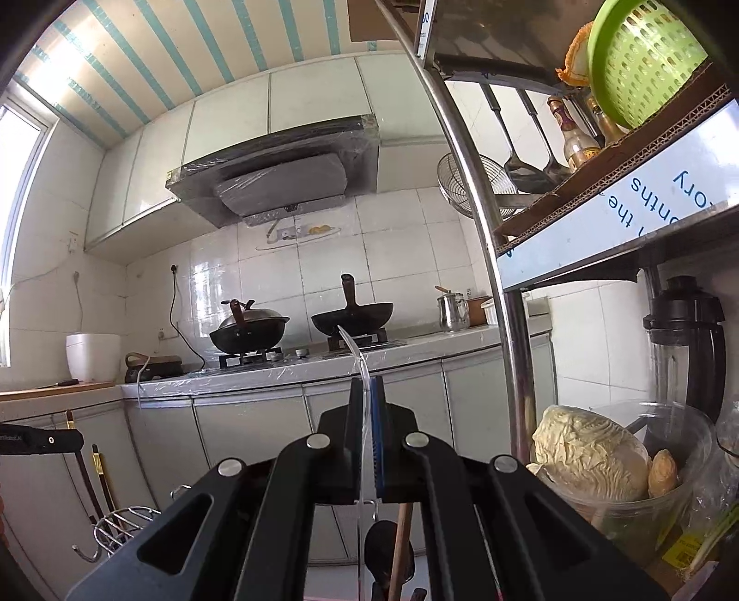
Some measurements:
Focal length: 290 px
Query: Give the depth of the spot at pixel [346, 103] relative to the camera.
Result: 101.7 cm from the camera.
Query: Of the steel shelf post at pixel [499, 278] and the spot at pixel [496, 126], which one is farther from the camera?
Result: The farther one is the spot at pixel [496, 126].
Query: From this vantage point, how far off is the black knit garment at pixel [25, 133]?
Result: I'd need a view that shows the black knit garment, and this one doesn't.
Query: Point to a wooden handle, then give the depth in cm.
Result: [402, 532], 11.8 cm
